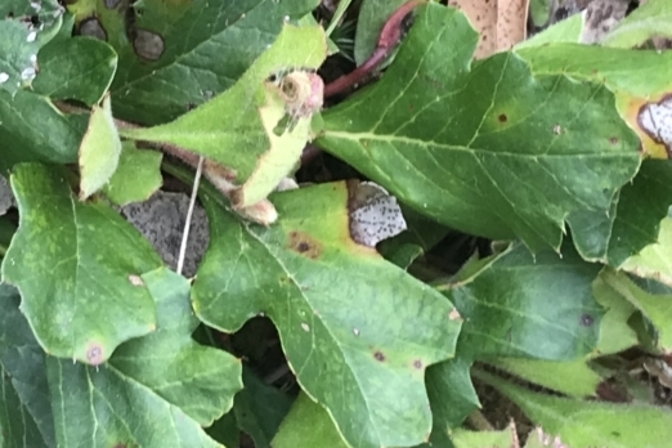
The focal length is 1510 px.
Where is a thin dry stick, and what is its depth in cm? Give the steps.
Position in the image: (189, 215)
Edge pixels: (178, 273), (201, 157)
Span in pixels = √((201 - 178)² + (273 - 157)²) = 118 px
True span ≈ 2.2 cm
Depth = focal length × true span / span in pixels = 1510 × 2.2 / 118 = 28.2 cm
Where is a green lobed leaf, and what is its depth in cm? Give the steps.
Position in the image: (482, 138)
Edge pixels: (325, 112), (631, 177)
Span in pixels = √((631 - 325)² + (177 - 112)²) = 313 px
True span ≈ 5.7 cm
Depth = focal length × true span / span in pixels = 1510 × 5.7 / 313 = 27.5 cm
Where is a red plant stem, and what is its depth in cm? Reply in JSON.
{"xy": [380, 49], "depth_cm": 29.9}
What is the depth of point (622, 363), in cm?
31.9
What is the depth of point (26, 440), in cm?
28.2
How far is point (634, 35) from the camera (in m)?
0.303
